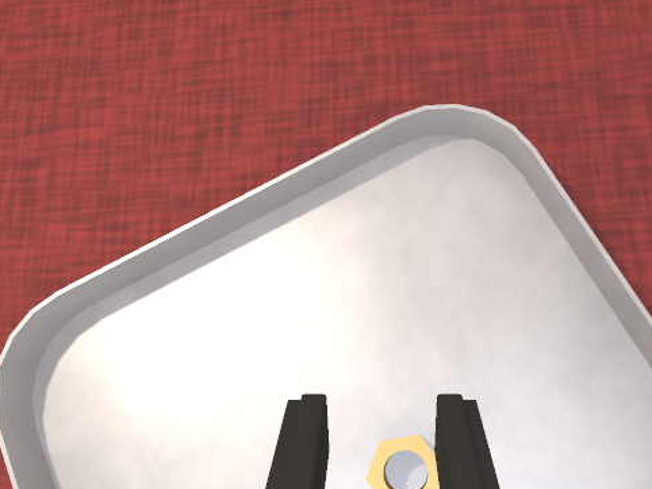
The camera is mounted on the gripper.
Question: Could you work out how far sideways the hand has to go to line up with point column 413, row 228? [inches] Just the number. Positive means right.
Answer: 0.7

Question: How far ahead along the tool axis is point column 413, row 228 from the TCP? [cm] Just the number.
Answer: 16.6

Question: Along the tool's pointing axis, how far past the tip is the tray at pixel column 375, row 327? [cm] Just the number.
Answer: 13.3

